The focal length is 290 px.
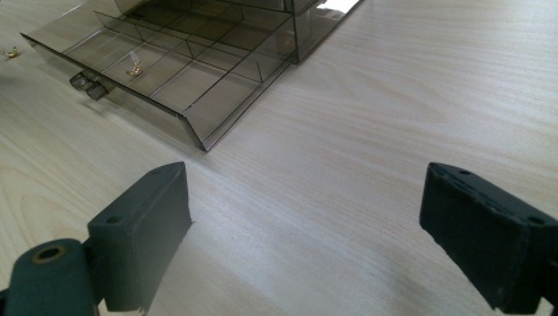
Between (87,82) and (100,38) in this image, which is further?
(100,38)

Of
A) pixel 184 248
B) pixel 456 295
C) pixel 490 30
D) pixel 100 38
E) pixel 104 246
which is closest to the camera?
pixel 104 246

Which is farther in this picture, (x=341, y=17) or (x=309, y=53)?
(x=341, y=17)

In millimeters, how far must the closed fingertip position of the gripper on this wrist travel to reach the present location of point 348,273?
48

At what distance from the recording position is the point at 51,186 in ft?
0.571

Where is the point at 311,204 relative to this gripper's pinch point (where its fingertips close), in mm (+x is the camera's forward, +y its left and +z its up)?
(31, -8, -17)

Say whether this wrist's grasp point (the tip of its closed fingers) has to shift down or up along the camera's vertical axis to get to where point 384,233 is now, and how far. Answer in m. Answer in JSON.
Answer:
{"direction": "down", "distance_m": 0.028}

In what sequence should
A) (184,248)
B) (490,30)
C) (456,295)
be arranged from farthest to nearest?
(490,30) > (184,248) > (456,295)

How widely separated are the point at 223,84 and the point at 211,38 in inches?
4.31

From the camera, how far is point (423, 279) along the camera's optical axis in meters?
0.115

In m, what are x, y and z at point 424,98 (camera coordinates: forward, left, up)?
(0.177, -0.090, 0.037)

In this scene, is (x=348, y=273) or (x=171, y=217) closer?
(x=171, y=217)

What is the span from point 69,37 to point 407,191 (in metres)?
0.358

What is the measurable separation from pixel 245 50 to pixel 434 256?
195 mm

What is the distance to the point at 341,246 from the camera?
5.04 inches

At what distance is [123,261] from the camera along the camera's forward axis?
0.063m

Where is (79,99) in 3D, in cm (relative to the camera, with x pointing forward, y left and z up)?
(22.8, 15.9, 4.7)

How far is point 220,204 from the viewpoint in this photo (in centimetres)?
15.0

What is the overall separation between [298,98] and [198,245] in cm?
11.2

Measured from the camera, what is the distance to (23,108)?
0.231 m

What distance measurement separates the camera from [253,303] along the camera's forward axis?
0.119 metres

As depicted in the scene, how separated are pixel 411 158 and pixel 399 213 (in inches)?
1.34

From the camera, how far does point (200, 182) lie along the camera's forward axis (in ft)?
0.528

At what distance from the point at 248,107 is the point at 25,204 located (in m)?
0.145

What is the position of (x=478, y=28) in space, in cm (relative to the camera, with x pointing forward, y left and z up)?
(21.2, -14.9, 9.7)

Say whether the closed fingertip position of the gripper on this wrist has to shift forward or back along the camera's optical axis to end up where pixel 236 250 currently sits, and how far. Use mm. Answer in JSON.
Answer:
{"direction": "forward", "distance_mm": 21}

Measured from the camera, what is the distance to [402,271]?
0.388 ft
